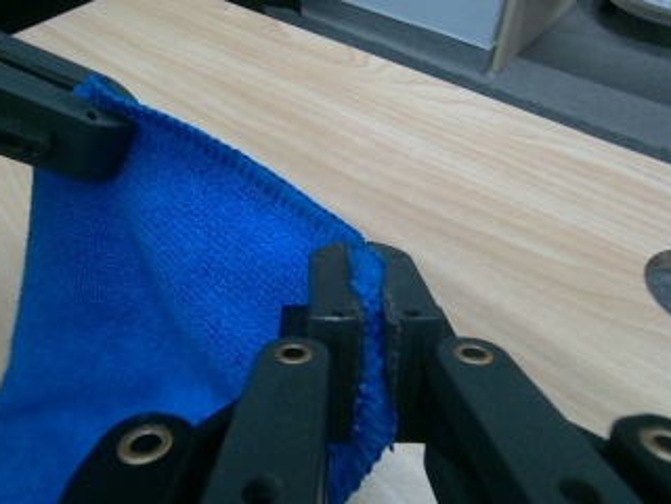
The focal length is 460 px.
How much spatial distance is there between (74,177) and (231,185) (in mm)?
49

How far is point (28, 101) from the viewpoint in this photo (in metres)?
0.108

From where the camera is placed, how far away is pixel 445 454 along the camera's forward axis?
0.229ft

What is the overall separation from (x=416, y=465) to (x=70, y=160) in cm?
15.9

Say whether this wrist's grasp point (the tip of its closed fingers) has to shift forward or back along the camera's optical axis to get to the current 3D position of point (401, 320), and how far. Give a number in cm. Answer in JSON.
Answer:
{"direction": "back", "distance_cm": 3.6}

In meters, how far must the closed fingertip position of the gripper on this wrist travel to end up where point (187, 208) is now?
0.047

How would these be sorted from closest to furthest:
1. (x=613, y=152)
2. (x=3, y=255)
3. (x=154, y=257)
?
1. (x=154, y=257)
2. (x=3, y=255)
3. (x=613, y=152)

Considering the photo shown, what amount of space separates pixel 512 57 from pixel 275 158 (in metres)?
1.397

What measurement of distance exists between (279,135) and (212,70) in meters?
0.105

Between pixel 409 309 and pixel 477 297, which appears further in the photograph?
pixel 477 297

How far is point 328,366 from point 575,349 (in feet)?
0.581

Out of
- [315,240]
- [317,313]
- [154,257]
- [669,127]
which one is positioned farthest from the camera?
[669,127]

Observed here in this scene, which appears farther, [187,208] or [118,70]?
[118,70]

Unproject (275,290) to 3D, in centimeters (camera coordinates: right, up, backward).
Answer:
(-1.4, -0.9, -10.2)

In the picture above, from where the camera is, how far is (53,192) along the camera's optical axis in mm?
137

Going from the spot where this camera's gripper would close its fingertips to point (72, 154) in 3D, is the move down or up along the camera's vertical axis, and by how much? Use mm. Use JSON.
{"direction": "up", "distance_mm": 35}

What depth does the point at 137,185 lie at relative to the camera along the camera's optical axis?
124 millimetres

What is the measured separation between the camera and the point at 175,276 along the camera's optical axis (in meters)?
0.130

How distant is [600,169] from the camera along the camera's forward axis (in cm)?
27.7

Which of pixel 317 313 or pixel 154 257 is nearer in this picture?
pixel 317 313

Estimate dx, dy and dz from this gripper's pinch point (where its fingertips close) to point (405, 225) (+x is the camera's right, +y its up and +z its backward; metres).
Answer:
(0.035, 0.023, -0.140)

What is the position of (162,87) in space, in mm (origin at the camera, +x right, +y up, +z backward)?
(-135, 128, -346)

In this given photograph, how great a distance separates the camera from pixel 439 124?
12.12 inches

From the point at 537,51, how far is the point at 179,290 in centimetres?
162.7

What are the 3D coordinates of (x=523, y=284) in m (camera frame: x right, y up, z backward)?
(0.092, -0.016, -0.227)

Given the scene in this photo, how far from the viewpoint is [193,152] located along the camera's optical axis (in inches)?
4.45

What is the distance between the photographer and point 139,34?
0.401 m
